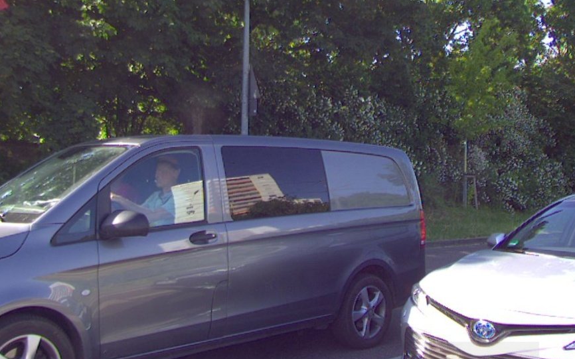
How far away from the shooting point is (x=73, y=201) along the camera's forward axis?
4.24 m

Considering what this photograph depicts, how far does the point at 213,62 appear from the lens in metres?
16.7

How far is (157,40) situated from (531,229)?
9675 millimetres

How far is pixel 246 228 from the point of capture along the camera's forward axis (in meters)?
5.09

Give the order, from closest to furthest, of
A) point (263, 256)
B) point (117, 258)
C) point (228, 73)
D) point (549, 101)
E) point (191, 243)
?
point (117, 258) < point (191, 243) < point (263, 256) < point (228, 73) < point (549, 101)

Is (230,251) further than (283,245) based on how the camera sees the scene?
No

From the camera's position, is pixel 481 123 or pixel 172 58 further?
pixel 481 123

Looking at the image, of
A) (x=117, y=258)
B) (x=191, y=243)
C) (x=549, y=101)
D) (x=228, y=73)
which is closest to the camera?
(x=117, y=258)

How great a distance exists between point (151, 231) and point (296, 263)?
138cm

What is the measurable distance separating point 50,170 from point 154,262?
1695mm

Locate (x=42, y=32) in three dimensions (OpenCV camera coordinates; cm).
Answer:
(-482, -278, 1274)

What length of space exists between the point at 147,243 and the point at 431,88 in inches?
942

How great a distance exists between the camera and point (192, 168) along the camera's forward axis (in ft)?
17.1

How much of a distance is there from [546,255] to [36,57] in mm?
9996

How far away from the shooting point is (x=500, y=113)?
27.2m

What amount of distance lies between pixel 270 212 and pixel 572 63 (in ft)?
99.9

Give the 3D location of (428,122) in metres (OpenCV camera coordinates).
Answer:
(5.34, -2.10, 25.42)

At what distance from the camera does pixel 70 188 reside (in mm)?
4467

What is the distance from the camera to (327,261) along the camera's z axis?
566 cm

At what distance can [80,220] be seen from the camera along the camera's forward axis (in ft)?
14.1

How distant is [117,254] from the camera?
4.36 meters

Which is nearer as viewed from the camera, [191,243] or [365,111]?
[191,243]

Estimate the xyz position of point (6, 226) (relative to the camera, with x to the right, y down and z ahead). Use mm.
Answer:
(-1761, 284, 4052)
